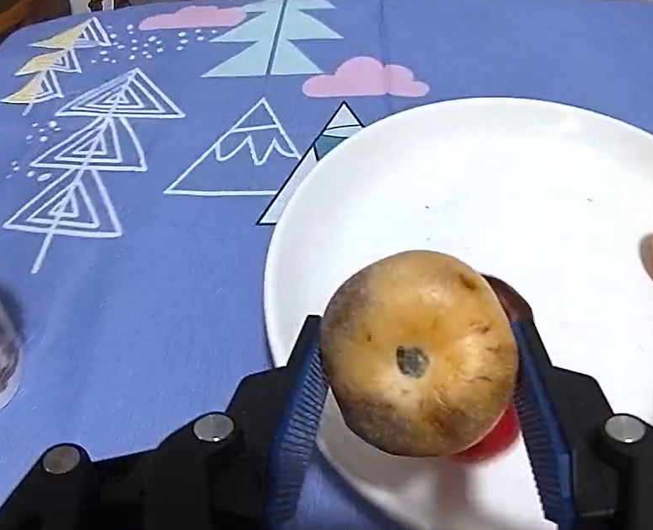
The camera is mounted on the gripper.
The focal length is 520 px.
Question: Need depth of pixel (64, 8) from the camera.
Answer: The depth is 1079 millimetres.

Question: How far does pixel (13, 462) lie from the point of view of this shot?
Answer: Estimated at 187 millimetres.

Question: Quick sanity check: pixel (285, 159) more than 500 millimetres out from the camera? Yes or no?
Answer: no

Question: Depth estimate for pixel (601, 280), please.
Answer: It's roughly 233 millimetres from the lens.

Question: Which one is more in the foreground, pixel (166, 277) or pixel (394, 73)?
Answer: Pixel (166, 277), I think.

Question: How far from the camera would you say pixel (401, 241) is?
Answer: About 251 millimetres.

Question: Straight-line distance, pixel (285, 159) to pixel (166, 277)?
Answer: approx 102 millimetres

